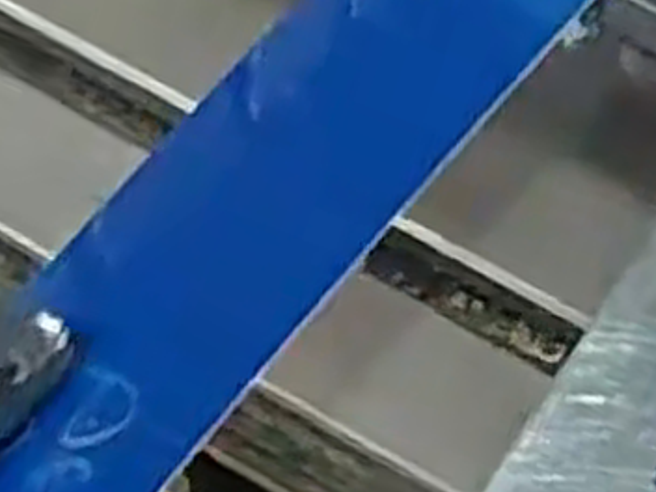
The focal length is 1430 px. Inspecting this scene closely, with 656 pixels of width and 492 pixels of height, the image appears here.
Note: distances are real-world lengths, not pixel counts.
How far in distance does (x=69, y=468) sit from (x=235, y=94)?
0.129 m

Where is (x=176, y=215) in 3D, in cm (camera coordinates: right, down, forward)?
(-4.2, -0.8, 40.5)

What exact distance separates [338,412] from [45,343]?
246mm

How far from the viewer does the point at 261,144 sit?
41.5 centimetres

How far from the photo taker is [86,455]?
341 millimetres

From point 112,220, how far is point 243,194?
0.038 meters

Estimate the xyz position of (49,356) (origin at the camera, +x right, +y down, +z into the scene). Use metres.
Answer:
(-0.063, 0.025, 0.332)

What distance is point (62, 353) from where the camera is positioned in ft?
1.099

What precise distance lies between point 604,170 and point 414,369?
120 mm

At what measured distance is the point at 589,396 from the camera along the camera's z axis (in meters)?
0.567

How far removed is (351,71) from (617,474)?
0.222 m

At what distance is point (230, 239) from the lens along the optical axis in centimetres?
40.7

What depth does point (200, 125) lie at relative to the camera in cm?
41.4

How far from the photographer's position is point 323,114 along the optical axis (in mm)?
422

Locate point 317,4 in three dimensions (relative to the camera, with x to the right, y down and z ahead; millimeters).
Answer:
(-3, -71, 424)

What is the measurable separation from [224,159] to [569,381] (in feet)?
0.715

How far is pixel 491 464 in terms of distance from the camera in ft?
1.835

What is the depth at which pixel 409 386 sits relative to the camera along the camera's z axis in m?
0.566
